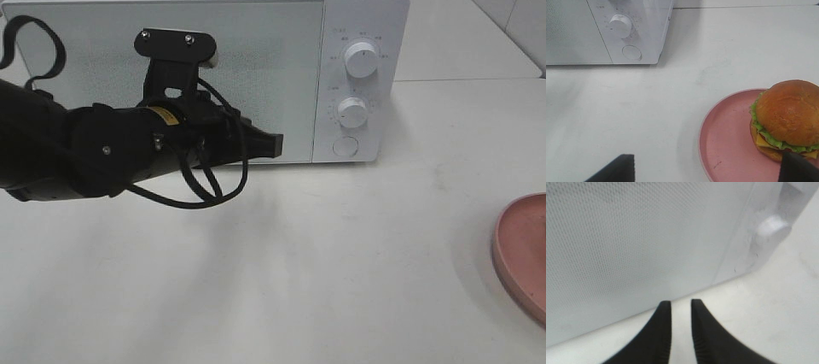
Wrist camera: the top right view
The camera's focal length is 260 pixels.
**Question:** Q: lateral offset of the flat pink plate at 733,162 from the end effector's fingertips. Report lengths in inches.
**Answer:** Right 1.7 in

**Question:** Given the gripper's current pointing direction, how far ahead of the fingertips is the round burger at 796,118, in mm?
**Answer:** Roughly 191 mm

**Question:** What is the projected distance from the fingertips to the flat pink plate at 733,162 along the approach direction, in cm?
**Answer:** Roughly 22.5 cm

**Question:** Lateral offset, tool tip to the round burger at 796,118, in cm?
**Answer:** Right 11.5 cm

